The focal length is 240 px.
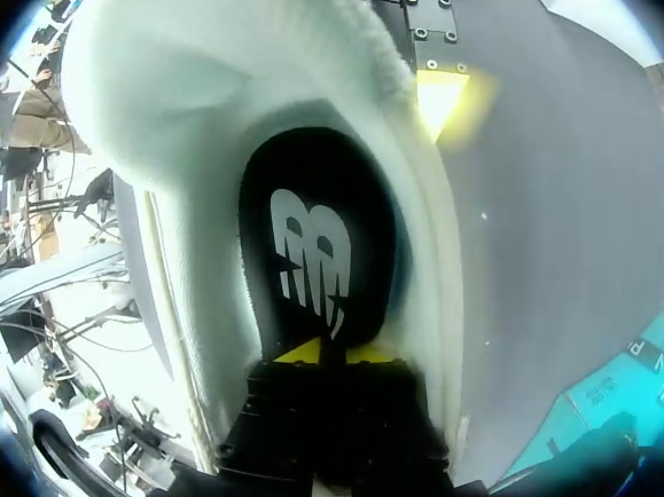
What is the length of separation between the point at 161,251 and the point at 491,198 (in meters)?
0.213

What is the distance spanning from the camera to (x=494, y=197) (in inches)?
4.10

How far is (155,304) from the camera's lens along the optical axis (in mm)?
159

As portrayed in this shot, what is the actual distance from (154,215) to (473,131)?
0.687 feet

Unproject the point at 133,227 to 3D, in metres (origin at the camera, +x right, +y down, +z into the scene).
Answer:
(-0.162, -0.017, 0.148)

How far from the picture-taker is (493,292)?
0.376ft

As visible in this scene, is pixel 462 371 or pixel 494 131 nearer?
pixel 494 131

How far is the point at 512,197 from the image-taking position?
102 millimetres

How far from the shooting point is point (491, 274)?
113mm

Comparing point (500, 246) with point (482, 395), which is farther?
point (482, 395)

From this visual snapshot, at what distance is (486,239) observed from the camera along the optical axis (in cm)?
11.0

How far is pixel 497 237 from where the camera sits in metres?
0.108

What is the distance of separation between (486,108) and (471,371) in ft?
0.533

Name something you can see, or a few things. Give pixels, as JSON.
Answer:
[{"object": "black insole", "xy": [317, 245]}, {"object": "white padded collar", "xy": [182, 73]}]

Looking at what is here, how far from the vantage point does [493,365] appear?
12.4 centimetres

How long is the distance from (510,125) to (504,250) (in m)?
0.071

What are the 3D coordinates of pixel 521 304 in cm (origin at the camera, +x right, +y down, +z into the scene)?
(11.6, 3.5, 11.3)

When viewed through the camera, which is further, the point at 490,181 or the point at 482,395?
the point at 482,395
